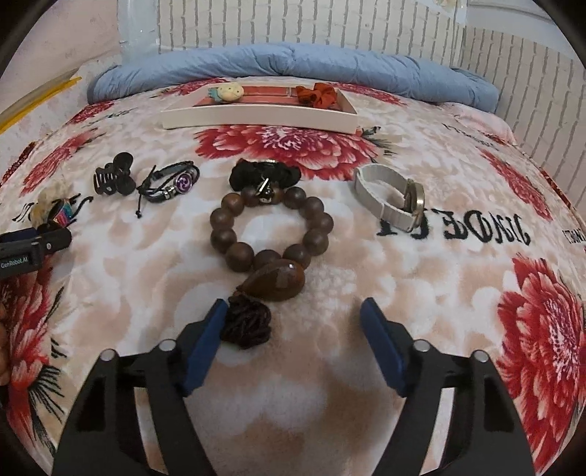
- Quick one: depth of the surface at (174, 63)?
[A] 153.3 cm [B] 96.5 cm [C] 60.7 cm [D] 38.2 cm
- [C] 60.7 cm
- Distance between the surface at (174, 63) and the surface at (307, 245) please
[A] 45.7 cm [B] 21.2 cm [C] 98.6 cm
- [C] 98.6 cm
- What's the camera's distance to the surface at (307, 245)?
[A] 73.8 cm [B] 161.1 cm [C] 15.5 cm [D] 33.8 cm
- [C] 15.5 cm
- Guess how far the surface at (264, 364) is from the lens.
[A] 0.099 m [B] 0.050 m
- [A] 0.099 m
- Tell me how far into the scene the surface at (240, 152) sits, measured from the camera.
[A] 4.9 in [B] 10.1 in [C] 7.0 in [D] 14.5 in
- [B] 10.1 in
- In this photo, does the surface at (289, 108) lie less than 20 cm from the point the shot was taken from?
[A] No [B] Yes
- [A] No
